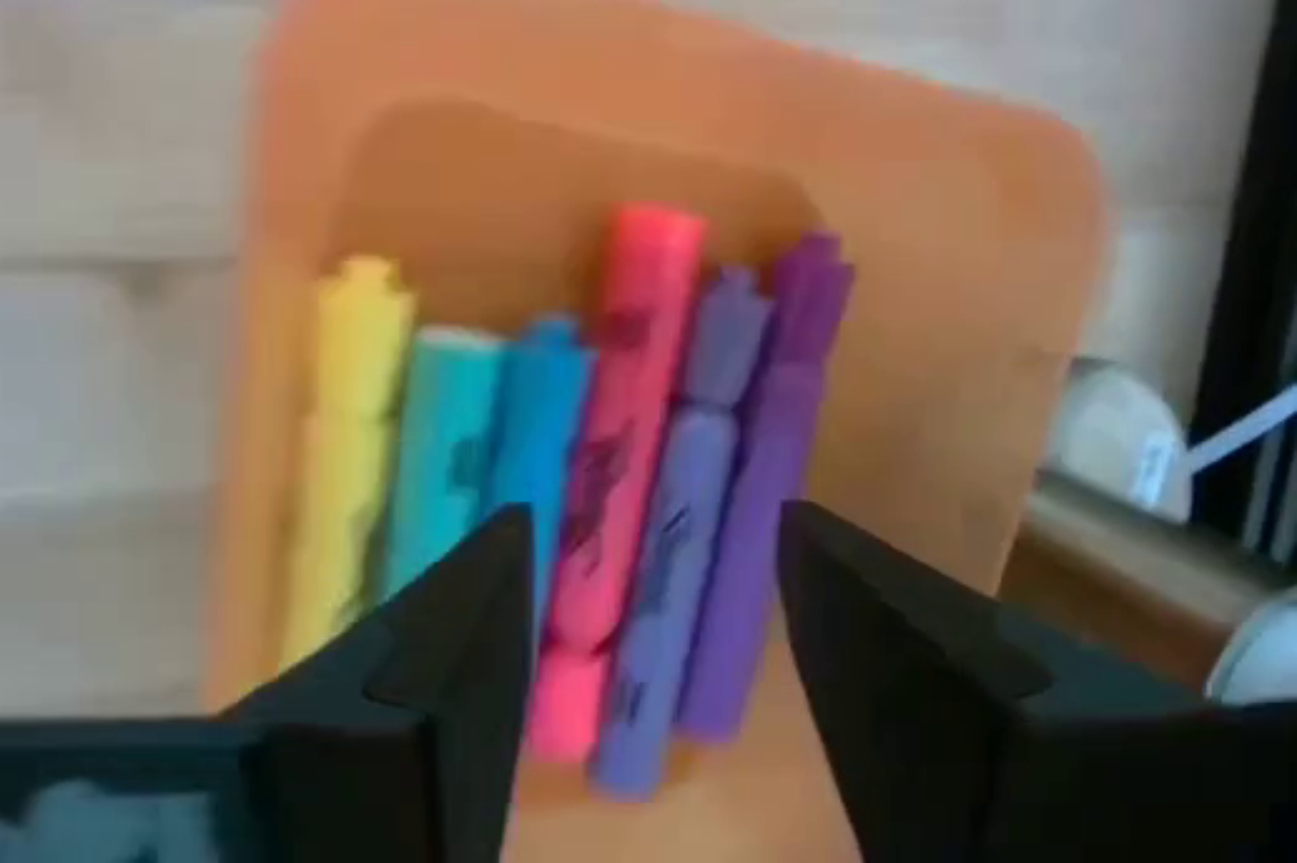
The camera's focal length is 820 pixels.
the pink marker at (x=658, y=234) estimated length:
12 centimeters.
Euclidean the blue marker at (x=540, y=395)–the yellow marker at (x=362, y=299):
4 centimeters.
